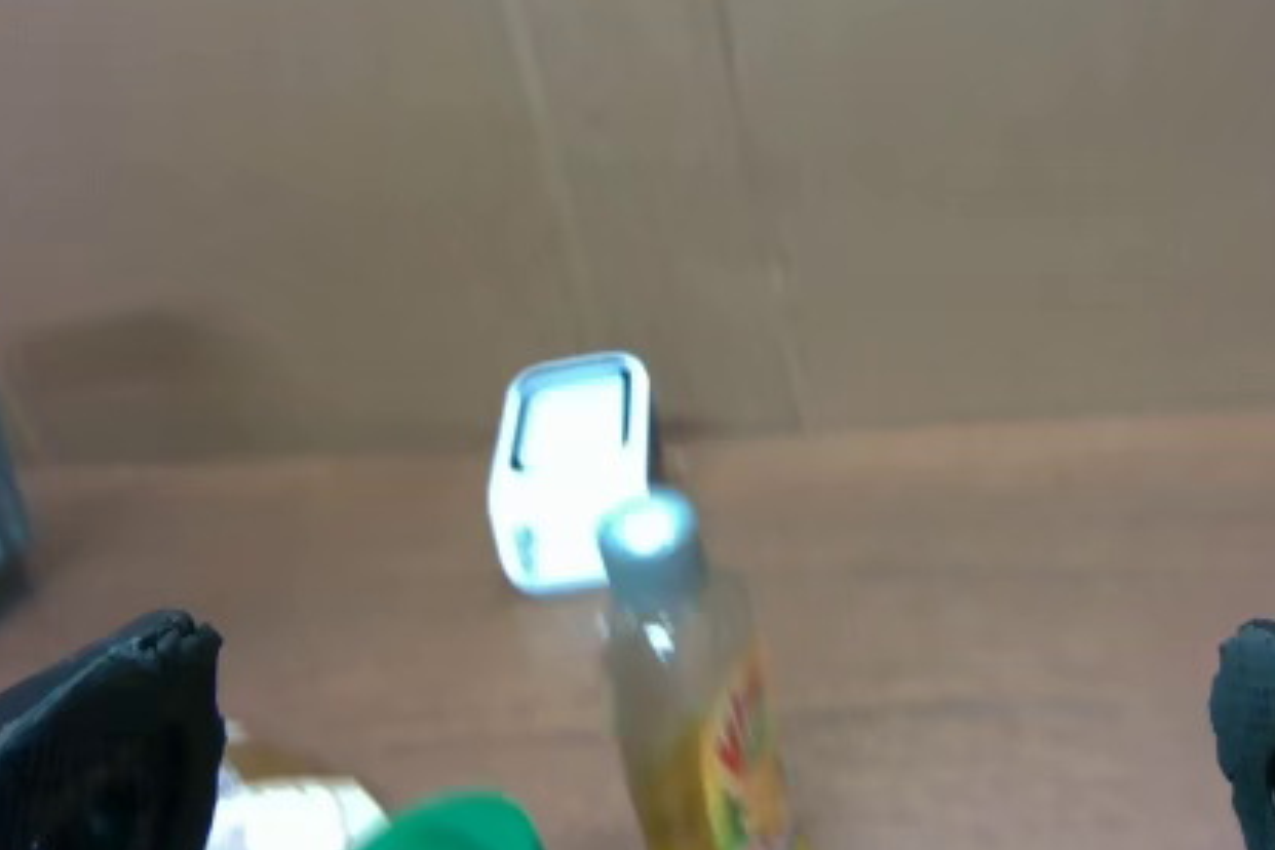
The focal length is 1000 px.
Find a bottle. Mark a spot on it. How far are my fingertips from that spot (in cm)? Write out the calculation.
Where the fingertips would meet: pixel (737, 667), depth: about 9.5 cm
Bottle: pixel (682, 657), depth: about 29.9 cm
Ahead = object depth - fingertip depth = 29.9 - 9.5 = 20.4 cm
Right of the fingertips: about -1.7 cm
Down from the fingertips: about 7.2 cm
Distance = sqrt(ahead^2 + right^2 + down^2) = sqrt(20.4^2 + (-1.7)^2 + 7.2^2) = 21.7 cm
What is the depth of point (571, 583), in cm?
55.7
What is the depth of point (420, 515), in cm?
67.9
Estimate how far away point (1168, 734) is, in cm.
38.8
